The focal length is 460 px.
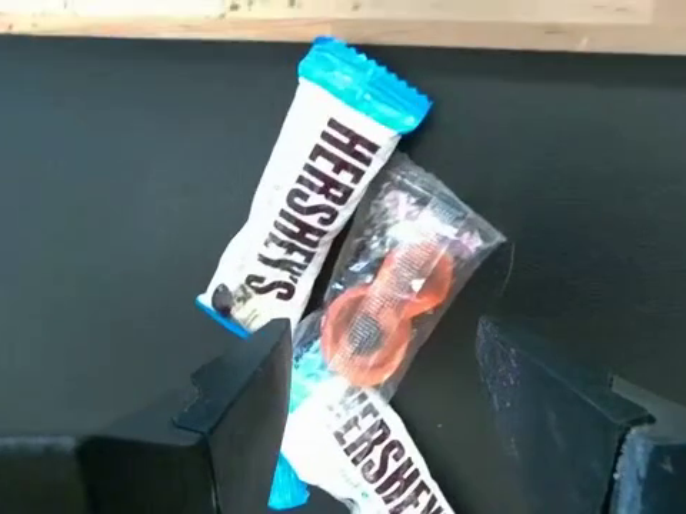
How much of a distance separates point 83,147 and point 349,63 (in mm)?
104

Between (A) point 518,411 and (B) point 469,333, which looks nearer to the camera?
(A) point 518,411

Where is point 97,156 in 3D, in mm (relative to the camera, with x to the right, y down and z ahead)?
(-85, -35, 160)

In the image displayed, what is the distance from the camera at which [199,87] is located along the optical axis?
0.141m

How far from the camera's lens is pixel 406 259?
11.7 cm

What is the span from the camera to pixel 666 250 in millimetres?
105

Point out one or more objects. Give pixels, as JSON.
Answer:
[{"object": "orange-red ring", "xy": [385, 303]}]

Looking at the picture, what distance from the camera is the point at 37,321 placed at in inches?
7.36

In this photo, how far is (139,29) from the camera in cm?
14.3

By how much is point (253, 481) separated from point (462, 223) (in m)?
0.075

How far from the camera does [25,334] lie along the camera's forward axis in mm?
191

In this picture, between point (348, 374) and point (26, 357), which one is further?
point (26, 357)

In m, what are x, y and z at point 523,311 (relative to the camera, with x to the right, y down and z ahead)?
(0.047, 0.014, 0.120)

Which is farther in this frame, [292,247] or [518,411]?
[292,247]

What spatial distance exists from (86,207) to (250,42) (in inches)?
3.40

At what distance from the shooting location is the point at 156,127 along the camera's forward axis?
0.490 ft

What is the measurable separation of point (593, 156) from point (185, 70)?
0.386 feet

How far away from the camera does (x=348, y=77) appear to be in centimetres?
11.5
